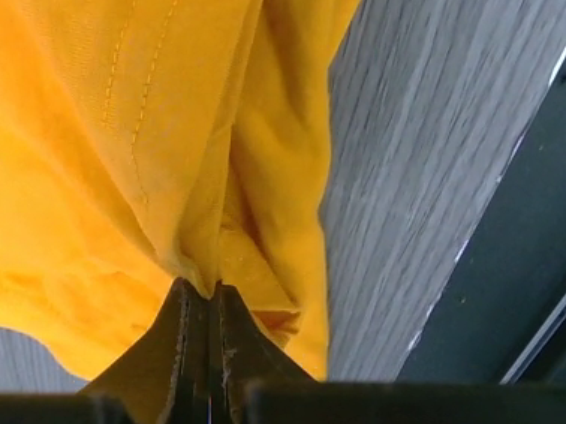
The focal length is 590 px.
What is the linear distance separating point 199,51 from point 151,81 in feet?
0.04

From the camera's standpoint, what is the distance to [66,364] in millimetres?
230

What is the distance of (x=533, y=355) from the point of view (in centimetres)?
20.6

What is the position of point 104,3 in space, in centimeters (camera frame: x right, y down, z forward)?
(-3.9, -4.5, 12.3)

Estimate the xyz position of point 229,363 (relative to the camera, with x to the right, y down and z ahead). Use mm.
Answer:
(-8, 23, 88)

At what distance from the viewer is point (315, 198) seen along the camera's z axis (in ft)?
0.52

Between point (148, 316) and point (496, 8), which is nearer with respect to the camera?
point (496, 8)

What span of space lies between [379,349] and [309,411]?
0.18 m

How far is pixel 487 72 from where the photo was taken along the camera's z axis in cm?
14.1

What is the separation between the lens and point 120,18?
124mm

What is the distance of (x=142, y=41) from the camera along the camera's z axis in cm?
12.5

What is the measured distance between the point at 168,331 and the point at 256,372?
0.076ft

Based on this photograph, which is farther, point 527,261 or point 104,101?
point 527,261

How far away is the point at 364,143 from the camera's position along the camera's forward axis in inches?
6.24

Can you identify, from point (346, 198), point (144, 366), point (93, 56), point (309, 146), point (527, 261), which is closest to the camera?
point (144, 366)

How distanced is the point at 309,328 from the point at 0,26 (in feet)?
0.40

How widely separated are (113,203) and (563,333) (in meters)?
0.14

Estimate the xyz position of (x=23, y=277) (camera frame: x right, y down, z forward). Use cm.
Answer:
(-9.7, 2.5, 21.1)

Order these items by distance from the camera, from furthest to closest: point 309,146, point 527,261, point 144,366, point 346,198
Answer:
point 527,261, point 346,198, point 309,146, point 144,366

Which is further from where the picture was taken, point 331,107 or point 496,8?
point 331,107

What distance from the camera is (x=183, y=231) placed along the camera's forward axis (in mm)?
145

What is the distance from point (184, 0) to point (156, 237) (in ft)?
0.18

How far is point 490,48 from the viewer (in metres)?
0.14
